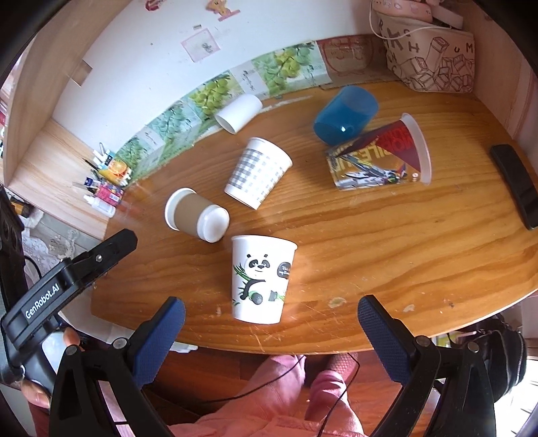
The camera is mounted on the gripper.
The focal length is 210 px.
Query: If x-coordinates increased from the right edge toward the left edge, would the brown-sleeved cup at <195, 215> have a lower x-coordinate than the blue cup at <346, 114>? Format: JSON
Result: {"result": "no"}
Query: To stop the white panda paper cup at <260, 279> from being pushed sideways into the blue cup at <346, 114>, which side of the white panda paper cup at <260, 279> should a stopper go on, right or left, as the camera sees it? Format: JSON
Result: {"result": "right"}
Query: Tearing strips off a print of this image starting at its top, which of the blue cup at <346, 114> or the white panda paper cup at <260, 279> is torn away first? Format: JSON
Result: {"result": "the blue cup"}
